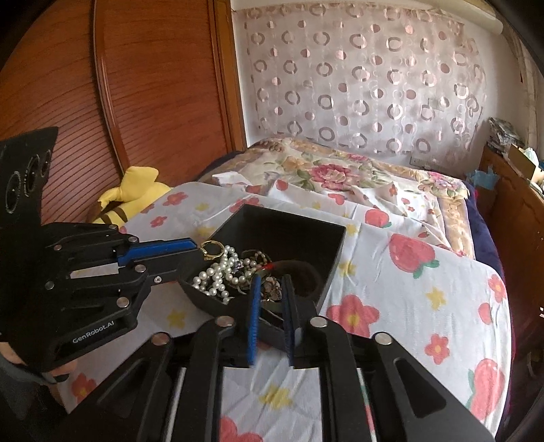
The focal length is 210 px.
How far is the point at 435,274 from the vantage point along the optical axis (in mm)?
208

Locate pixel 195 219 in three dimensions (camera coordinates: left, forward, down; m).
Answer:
(0.129, 0.341, -0.016)

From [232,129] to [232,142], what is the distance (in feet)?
0.286

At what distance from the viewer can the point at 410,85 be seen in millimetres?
1123

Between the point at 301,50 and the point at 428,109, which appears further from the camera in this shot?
the point at 301,50

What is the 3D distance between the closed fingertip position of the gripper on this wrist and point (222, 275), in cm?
9.2

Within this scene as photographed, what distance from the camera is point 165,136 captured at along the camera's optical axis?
823 mm

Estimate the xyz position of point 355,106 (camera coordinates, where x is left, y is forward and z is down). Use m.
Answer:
(-0.740, 1.506, -1.072)

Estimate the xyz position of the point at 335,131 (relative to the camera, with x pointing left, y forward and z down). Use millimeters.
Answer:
(-599, 1749, -915)

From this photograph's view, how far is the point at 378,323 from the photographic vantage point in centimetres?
17.8

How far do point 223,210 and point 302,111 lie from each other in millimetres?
1822

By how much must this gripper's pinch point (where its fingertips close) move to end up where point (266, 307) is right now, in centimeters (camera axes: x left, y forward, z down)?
(0.5, 3.6, 2.9)

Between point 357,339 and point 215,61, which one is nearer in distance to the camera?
point 357,339

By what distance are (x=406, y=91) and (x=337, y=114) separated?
689mm

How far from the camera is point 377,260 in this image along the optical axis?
240 mm

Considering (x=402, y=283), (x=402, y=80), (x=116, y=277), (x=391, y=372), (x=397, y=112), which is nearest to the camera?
(x=391, y=372)

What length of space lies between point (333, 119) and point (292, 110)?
405 millimetres

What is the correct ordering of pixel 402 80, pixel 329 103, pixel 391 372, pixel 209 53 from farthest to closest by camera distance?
pixel 329 103
pixel 402 80
pixel 209 53
pixel 391 372

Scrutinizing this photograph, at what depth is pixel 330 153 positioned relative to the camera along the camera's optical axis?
3.914ft

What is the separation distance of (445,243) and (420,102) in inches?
57.74

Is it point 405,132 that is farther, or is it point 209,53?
point 405,132

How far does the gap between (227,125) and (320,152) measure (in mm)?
604

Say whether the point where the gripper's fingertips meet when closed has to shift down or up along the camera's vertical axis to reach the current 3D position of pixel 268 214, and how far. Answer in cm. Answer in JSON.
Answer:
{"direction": "up", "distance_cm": 5.4}

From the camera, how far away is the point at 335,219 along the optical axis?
307mm

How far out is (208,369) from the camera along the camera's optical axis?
52mm

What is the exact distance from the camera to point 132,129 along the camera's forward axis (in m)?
0.654

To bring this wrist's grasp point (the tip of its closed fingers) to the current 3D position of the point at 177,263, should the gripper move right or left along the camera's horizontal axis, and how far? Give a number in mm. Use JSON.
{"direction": "left", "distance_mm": 63}
